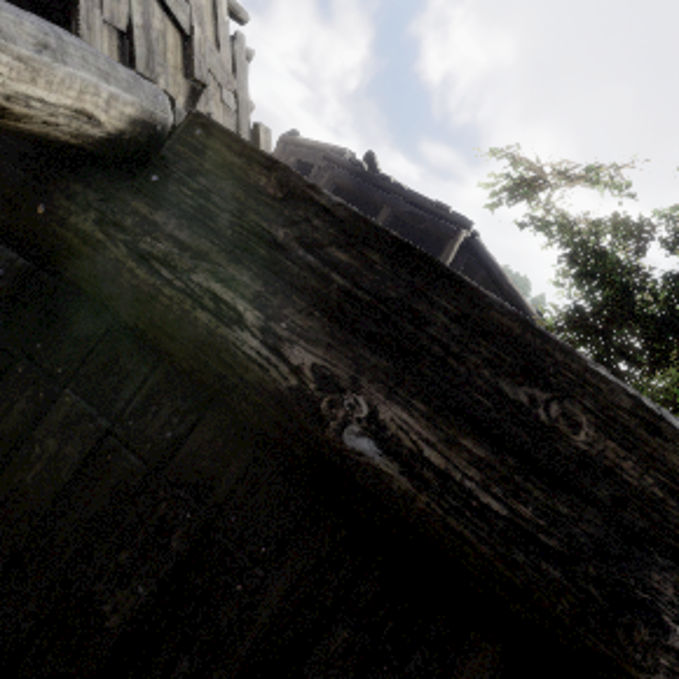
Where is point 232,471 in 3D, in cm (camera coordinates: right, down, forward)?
(-38, 45, 270)

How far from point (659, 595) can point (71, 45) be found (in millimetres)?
2432

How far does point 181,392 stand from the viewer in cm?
275

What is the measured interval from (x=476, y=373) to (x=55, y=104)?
1653mm

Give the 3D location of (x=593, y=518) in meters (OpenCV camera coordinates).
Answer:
(0.73, 0.51, 2.55)

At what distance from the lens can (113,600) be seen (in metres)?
2.59

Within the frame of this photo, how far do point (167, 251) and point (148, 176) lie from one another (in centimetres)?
36

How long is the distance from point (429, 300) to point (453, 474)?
1.86 feet

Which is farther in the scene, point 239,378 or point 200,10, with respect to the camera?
point 200,10

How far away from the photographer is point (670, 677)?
2.41 metres

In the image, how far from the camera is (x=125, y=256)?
267cm

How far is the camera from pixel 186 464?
8.91 feet

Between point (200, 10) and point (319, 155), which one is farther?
point (319, 155)

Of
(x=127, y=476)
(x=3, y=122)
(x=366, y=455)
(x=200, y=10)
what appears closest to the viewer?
(x=3, y=122)

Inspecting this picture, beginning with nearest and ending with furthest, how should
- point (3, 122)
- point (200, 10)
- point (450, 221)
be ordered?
point (3, 122) < point (200, 10) < point (450, 221)

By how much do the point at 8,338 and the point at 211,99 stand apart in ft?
20.3

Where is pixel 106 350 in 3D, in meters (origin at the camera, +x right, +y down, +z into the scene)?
(-0.87, 0.05, 2.78)

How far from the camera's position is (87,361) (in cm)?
278

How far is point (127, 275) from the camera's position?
2671 mm

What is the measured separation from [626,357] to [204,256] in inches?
684

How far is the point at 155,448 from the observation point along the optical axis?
2730mm

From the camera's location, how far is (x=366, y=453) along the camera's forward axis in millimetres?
2546

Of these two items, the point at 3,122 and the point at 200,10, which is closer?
the point at 3,122
